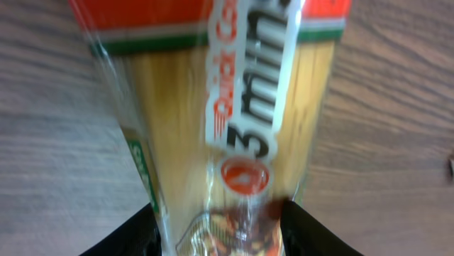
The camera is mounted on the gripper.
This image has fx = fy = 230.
Q1. How far left or right of the fingertips is the snack pack near (213, 65)? Measure in millimeters.
A1. Relative to the jaws, the side-to-side position of the snack pack near (213, 65) is 3 mm to the left.

Q2. To aim straight at the snack pack near (213, 65), how far up or down in the end effector's frame should the gripper travel? Measure in millimeters.
A2. In the end effector frame, the vertical misalignment between the approach axis and the snack pack near (213, 65) is 59 mm up.

